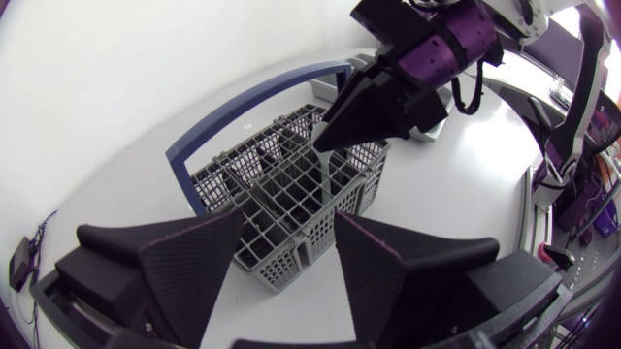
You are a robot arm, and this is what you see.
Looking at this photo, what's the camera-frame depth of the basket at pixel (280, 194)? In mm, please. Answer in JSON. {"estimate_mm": 212}
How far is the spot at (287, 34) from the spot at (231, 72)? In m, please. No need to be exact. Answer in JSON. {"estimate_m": 0.28}
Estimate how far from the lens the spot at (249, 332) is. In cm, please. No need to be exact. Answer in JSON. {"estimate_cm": 21}
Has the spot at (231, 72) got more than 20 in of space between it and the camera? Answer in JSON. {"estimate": true}
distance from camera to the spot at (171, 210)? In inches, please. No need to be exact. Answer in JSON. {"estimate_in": 14}
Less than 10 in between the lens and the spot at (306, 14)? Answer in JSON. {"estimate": false}
